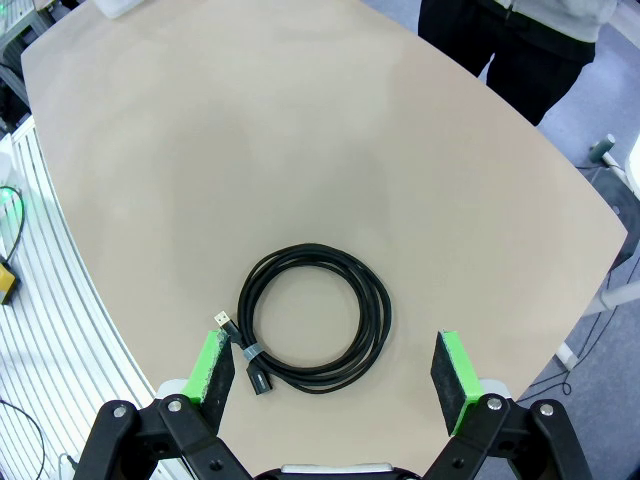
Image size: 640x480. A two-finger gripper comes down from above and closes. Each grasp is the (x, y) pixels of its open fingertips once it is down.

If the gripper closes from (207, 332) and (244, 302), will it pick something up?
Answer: No

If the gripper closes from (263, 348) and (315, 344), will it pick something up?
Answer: No

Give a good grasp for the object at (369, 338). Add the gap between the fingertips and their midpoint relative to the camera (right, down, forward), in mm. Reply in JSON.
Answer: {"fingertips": [[237, 375], [276, 344]], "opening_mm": 54, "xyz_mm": [-67, 116, 361]}

